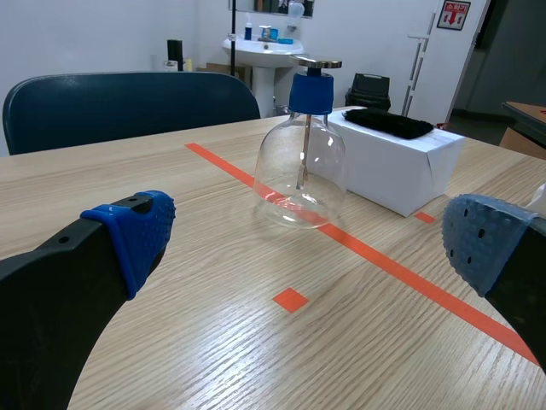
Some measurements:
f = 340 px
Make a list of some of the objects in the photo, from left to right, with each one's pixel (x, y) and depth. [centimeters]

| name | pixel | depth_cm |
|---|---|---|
| dark blue chair | [57, 111] | 51.8 |
| blue bottle | [248, 29] | 236.2 |
| white pedestal sink | [264, 57] | 218.2 |
| clear glass pump bottle | [300, 172] | 29.9 |
| white box | [401, 176] | 36.4 |

